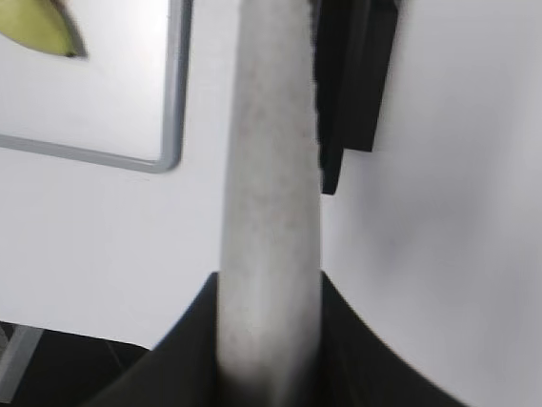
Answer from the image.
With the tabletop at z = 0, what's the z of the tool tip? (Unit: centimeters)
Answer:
16 centimetres.
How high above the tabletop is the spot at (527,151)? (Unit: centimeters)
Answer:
0 centimetres.
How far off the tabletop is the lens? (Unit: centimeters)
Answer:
27 centimetres.
